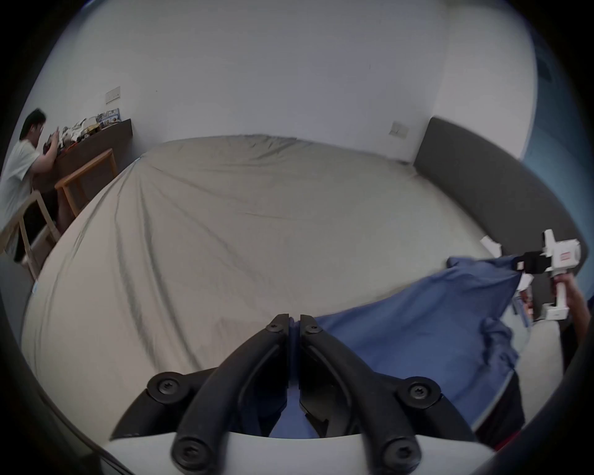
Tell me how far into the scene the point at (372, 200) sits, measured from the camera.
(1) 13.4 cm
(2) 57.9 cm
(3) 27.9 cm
2
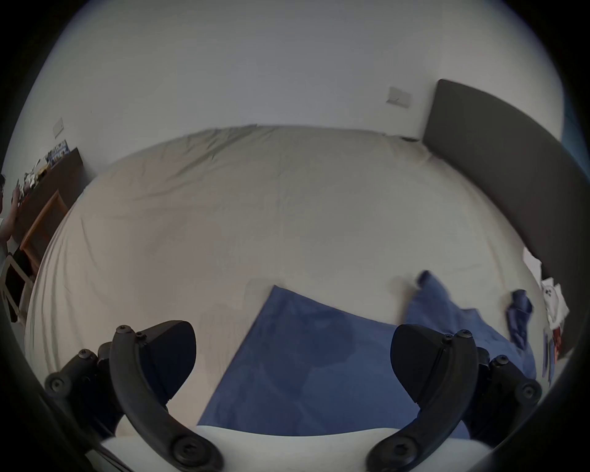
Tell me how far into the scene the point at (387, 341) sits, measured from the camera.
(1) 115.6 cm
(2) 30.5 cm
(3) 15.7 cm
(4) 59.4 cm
3
